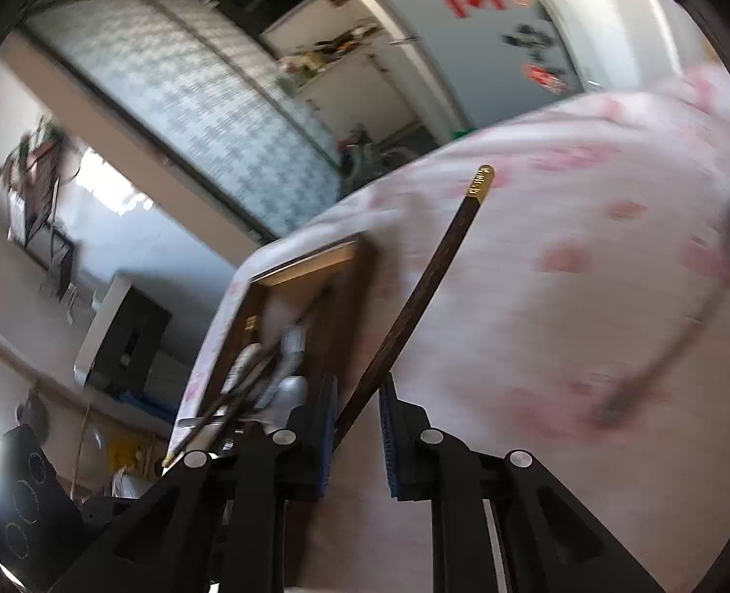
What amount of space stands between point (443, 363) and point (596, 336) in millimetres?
87

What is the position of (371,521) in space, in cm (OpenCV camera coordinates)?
(0.5, 12.3, 12.6)

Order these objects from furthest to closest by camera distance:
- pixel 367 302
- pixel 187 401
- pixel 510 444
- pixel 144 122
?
pixel 144 122 > pixel 187 401 > pixel 367 302 > pixel 510 444

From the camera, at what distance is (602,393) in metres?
0.096

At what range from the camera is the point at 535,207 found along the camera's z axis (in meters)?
0.177

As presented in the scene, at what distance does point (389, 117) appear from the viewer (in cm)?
172.3

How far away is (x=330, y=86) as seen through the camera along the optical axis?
1552mm

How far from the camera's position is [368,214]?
300 millimetres

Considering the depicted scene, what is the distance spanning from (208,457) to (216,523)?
0.065 feet

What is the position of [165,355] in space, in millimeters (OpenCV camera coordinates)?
(-858, 252, 1040)

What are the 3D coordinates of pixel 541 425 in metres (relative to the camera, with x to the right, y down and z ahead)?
(0.082, 0.059, 0.108)

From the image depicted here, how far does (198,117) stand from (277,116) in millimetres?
595

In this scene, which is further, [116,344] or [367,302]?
[116,344]

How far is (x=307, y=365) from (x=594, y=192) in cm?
24.1

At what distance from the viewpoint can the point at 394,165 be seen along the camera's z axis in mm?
1630

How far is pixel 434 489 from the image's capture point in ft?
0.211

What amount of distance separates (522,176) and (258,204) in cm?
92.6

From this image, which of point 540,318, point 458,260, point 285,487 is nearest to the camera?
point 285,487

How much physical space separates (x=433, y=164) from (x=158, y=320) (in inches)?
38.61

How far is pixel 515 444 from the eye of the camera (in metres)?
0.111

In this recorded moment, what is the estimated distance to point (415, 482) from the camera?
6.5 cm

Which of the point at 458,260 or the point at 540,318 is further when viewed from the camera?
the point at 458,260

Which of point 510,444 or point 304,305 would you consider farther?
point 304,305
